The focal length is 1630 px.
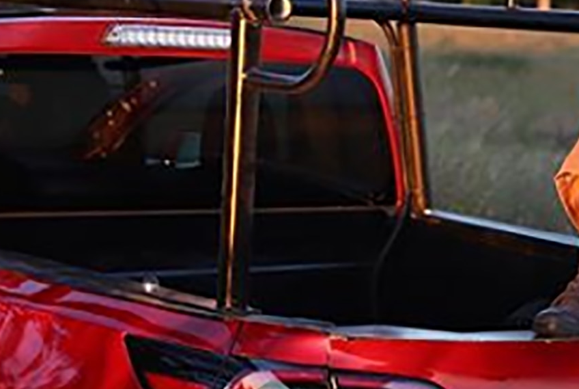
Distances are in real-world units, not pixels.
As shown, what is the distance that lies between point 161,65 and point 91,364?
1.60 m

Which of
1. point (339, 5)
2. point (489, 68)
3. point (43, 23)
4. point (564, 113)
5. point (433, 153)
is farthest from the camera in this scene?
point (489, 68)

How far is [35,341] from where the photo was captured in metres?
3.00

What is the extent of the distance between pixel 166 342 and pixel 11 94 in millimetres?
1511

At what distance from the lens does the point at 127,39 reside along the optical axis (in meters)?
4.05

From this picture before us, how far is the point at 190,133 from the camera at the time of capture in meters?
4.39

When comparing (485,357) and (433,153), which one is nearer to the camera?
(485,357)

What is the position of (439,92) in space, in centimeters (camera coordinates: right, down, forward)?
(148, -100, 1603)

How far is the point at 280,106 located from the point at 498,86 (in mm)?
15655

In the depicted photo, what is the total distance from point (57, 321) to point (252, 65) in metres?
0.61

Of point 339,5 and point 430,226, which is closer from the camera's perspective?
point 339,5

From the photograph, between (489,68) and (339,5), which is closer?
(339,5)

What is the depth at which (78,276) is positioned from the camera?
3142 millimetres

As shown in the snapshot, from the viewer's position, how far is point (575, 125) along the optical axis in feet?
52.5

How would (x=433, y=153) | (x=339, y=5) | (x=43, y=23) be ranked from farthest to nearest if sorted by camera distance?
(x=433, y=153)
(x=43, y=23)
(x=339, y=5)

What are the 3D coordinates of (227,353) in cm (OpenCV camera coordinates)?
(-10, 26, 267)

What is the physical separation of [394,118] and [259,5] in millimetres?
2129

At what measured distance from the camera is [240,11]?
8.78 feet

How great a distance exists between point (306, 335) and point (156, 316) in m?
0.31

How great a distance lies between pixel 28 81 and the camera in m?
4.12

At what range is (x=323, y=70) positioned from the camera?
255cm

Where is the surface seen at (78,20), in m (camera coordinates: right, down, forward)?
(-0.52, -0.43, 4.07)

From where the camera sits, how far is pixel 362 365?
2.64 m
